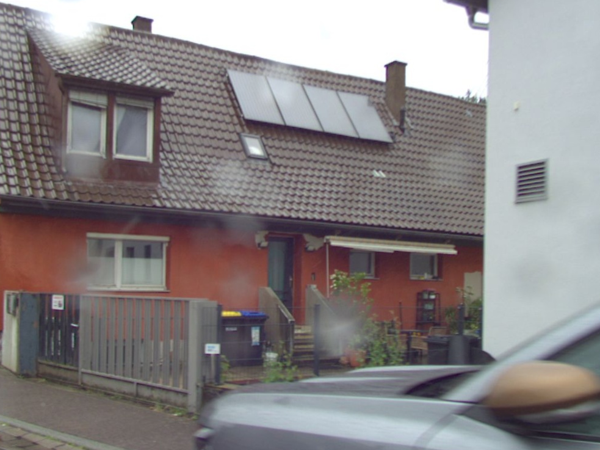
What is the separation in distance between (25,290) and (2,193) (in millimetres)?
1774

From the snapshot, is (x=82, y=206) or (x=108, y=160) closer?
(x=82, y=206)

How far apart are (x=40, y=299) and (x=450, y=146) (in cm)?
1408

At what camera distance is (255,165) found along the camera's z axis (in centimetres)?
1477

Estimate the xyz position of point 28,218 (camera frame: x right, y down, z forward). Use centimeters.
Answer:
(-493, -13, 1069)

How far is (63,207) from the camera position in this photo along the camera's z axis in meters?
10.4

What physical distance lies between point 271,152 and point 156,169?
153 inches

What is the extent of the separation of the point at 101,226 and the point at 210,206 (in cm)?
222

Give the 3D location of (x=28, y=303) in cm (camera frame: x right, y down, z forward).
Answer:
(-437, 122, 939)

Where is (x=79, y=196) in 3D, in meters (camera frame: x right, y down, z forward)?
(-4.04, -0.51, 10.91)

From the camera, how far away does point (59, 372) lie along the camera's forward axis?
29.3 feet

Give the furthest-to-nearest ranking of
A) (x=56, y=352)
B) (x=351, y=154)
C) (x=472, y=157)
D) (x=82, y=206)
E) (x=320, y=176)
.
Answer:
(x=472, y=157)
(x=351, y=154)
(x=320, y=176)
(x=82, y=206)
(x=56, y=352)

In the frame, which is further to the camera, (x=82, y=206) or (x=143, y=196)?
(x=143, y=196)

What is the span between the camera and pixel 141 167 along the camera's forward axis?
39.7 feet

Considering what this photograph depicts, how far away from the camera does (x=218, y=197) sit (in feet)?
41.8

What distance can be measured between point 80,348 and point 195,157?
6.28 m

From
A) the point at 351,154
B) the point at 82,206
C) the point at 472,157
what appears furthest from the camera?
the point at 472,157

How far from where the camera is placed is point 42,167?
11369mm

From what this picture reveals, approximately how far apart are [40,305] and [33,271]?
4.96ft

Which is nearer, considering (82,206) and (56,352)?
(56,352)

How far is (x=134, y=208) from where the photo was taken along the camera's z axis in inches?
440

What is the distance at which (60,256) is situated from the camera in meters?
11.0

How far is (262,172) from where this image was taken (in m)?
14.5
